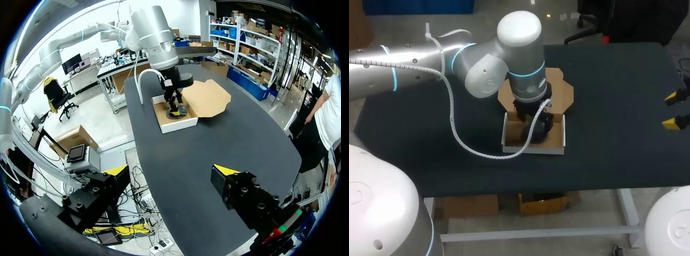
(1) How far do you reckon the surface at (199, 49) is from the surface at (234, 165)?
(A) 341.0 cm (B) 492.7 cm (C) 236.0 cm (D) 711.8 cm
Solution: (C) 236.0 cm
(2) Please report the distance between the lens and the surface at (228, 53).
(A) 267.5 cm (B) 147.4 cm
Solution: (A) 267.5 cm
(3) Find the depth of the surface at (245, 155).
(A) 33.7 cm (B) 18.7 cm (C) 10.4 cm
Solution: (A) 33.7 cm
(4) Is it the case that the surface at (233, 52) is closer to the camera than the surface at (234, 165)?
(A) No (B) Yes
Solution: (A) No
